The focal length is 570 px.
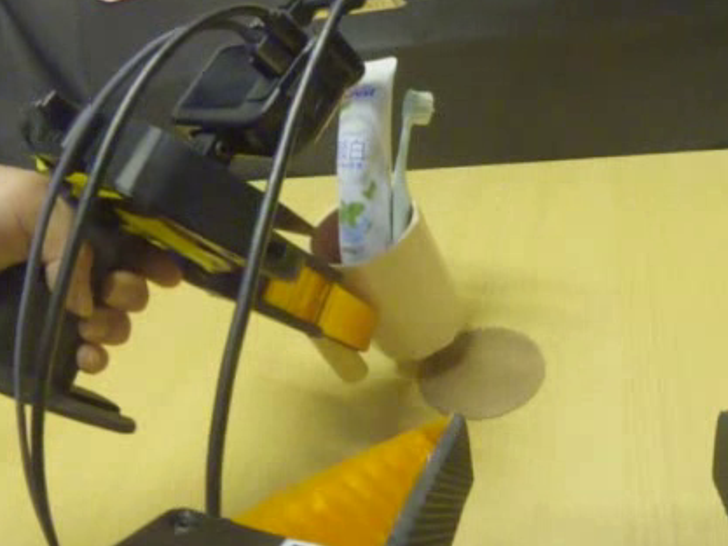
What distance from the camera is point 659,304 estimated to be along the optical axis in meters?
0.40

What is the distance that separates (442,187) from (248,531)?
61.0 cm

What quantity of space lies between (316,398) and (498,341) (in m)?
0.16

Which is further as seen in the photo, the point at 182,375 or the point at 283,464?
the point at 182,375

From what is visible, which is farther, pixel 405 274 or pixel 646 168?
pixel 646 168

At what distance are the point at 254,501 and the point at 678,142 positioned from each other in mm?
605

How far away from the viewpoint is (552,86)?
0.56 m

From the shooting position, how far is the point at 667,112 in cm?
52.6

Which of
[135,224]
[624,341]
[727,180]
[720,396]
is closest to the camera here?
[135,224]

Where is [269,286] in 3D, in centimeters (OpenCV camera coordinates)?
(-4.9, 0.9, 28.7)

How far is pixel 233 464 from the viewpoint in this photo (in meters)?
0.43

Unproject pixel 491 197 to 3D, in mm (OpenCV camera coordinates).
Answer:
(144, -96, 617)

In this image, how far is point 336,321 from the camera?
320mm

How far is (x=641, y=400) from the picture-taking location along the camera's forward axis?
34.3cm

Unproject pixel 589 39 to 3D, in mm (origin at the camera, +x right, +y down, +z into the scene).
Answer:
(223, -279, 502)

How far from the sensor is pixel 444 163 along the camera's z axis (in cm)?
70.1

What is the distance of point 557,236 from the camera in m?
0.52

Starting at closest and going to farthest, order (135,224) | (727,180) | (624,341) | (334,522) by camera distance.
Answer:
(334,522) → (135,224) → (624,341) → (727,180)

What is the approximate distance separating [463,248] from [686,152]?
0.30 meters

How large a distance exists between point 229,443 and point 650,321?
1.205 feet

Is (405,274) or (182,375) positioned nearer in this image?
(405,274)

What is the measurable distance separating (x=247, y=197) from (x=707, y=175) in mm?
501

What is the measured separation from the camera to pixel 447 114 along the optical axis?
0.65 m
